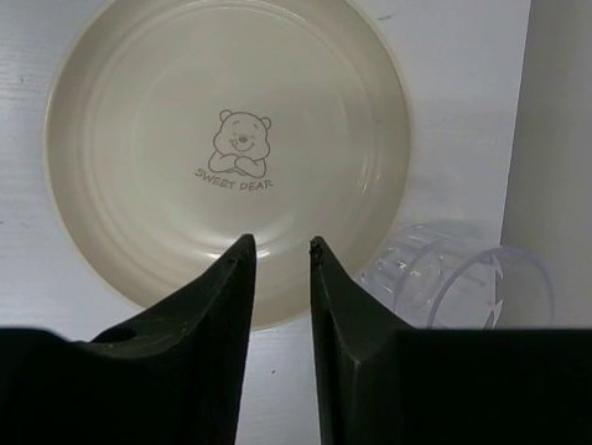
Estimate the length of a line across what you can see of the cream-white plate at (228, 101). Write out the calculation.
Real span ~ 20.3 cm
Opposite edges: (49, 101), (407, 171)
Span in pixels = sqrt((407 - 49)**2 + (171 - 101)**2) = 365 px
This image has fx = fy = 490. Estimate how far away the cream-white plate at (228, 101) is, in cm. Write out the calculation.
Distance = focal length * real span / span in pixels = 490 * 20.3 / 365 = 27.3 cm
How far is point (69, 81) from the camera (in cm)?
23.4
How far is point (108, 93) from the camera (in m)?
0.248
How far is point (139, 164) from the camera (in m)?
0.259
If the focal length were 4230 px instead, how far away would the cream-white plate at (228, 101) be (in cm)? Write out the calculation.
Distance = focal length * real span / span in pixels = 4230 * 20.3 / 365 = 235.3 cm
